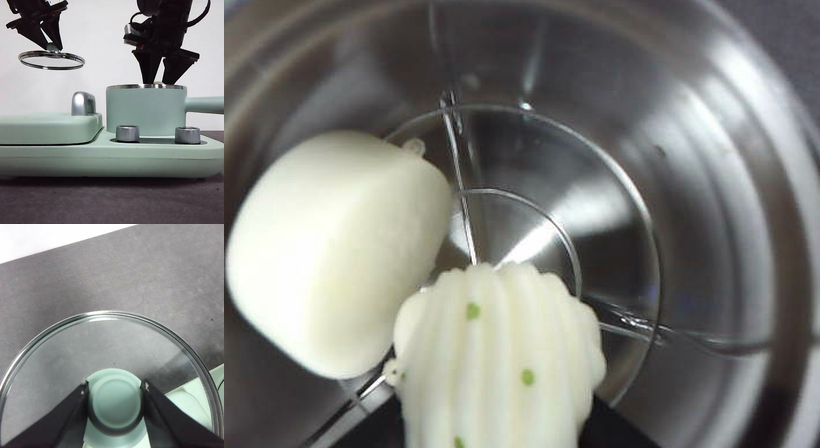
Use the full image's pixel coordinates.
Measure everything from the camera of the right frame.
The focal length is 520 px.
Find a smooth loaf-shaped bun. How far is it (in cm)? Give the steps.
Position in the image: (335, 247)
Endpoints: (277, 346), (389, 144)
Apparent size = sqrt((389 - 277)^2 + (346 - 144)^2) = 231 px
Real size: about 5.2 cm
Depth = focal length * real size / apparent size = 520 * 5.2 / 231 = 11.7 cm
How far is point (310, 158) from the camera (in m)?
0.12
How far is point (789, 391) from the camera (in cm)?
11.3
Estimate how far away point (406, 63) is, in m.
0.13
